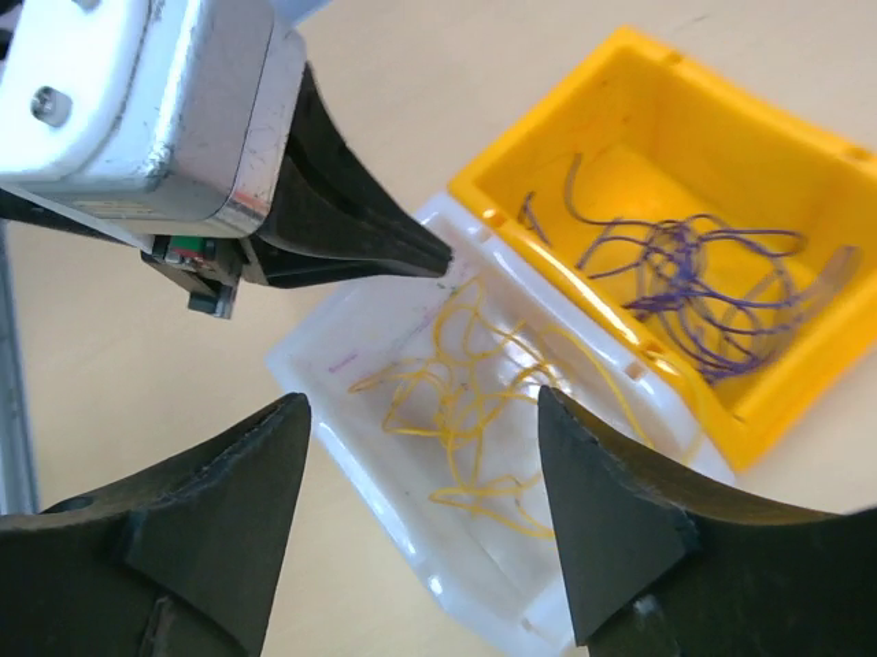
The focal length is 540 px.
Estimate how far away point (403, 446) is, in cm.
30.8
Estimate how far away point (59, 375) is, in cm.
40.7
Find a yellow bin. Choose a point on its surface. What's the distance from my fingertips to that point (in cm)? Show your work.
Where the fingertips would meet: at (422, 402), depth ≈ 14.9 cm
Yellow bin: at (672, 143), depth ≈ 28.2 cm
Ahead = object depth − fingertip depth = 28.2 − 14.9 = 13.3 cm
Right of the fingertips ≈ 12.6 cm
Down from the fingertips ≈ -11.9 cm
Total distance = √(ahead² + right² + down²) = √(13.3² + 12.6² + (-11.9)²) = 21.8 cm
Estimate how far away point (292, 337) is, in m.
0.26
